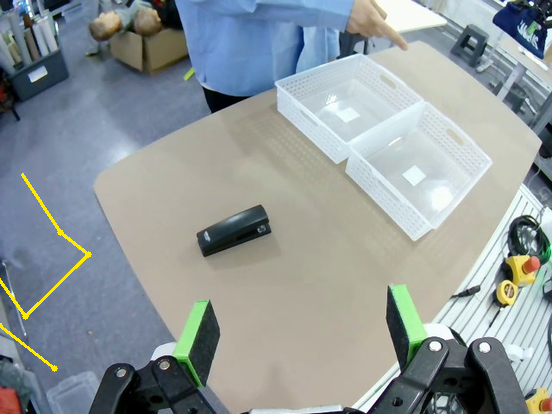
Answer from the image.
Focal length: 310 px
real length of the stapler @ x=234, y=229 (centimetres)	11.4
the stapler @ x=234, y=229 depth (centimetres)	47.6
